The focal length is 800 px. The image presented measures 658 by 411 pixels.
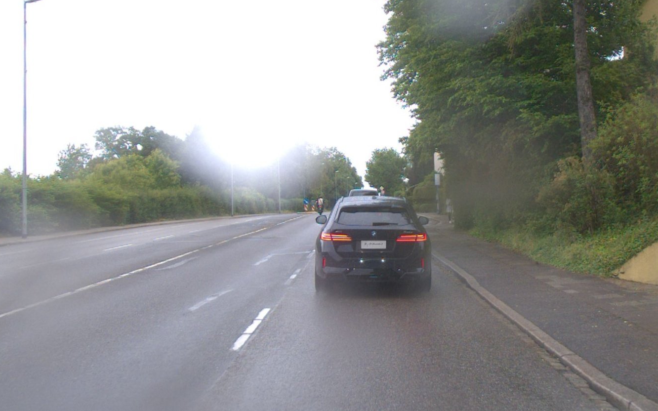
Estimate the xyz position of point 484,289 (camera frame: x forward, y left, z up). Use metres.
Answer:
(11.79, -2.31, -1.20)

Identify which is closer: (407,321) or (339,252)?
(407,321)

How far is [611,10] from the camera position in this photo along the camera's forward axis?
20.5m

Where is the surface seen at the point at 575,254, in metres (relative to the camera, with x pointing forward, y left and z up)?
(14.82, -4.66, -0.89)

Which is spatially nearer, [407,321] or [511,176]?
[407,321]

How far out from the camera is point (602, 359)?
7.16 meters

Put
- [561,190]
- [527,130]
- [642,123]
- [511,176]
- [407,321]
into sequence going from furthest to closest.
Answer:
[511,176]
[527,130]
[561,190]
[642,123]
[407,321]

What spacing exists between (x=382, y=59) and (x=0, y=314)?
79.9 ft

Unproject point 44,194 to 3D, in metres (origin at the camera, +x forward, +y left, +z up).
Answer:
(40.55, 14.05, 0.54)

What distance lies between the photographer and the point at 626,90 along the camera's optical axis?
61.1 feet

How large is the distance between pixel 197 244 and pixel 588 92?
1390 centimetres

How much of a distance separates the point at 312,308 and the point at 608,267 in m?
5.92

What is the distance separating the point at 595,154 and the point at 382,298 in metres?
7.68

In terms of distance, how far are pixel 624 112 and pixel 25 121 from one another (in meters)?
28.5

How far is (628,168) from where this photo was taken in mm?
16370

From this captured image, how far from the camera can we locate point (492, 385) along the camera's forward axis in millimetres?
6498

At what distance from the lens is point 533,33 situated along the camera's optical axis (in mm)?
18759

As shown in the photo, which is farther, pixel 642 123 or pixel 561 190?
pixel 561 190

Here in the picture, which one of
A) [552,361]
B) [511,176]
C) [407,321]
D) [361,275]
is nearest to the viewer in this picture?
[552,361]

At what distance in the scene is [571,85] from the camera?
1827 cm

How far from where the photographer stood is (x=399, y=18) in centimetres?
2470

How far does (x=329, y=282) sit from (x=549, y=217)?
932 cm

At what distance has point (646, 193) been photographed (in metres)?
15.4
